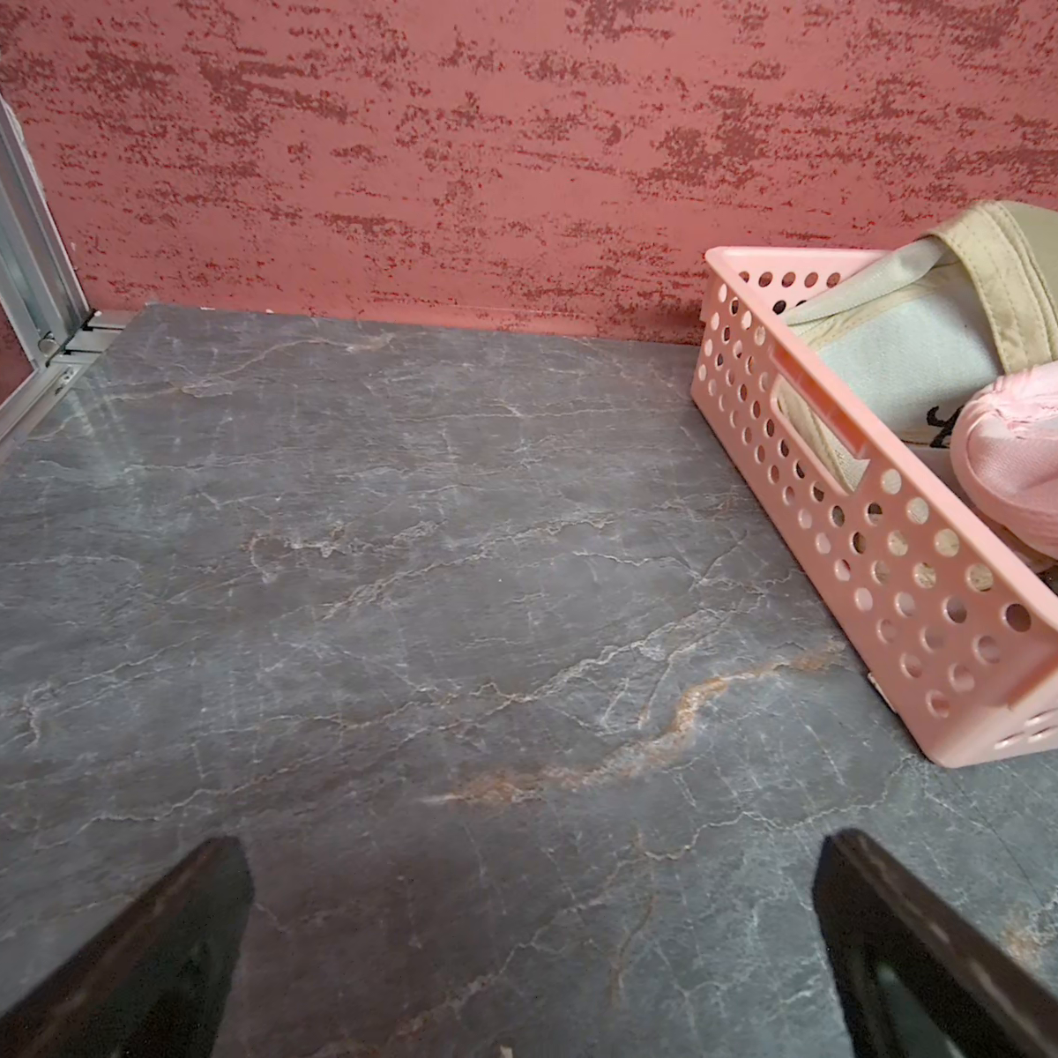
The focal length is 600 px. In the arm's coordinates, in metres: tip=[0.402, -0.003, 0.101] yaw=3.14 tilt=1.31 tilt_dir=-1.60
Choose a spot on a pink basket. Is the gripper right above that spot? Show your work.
Pink basket: at (1000, 677)
Going straight down, the gripper lands at: (498, 1007)
Error right in the picture ≈ 0.148 m
Error up in the picture ≈ 0.068 m
Picture right, in the arm's axes = (cos(yaw), sin(yaw)) = (cos(3.14), sin(3.14)) = (-1.000, 0.002)
Picture up, in the arm's axes = (-sin(yaw), cos(yaw)) = (-0.002, -1.000)
Move = error right × picture right + error up × picture up = 0.148 × (-1.000, 0.002) + 0.068 × (-0.002, -1.000) = (-0.148, -0.068) m
Target = tip + move = (0.402, -0.003) + (-0.148, -0.068) = (0.254, -0.071) m
Length of the move = √((-0.148)² + (-0.068)²) = 0.163 m
Lined up (within 0.02 m)? 0.163 ≥ 0.02, so no
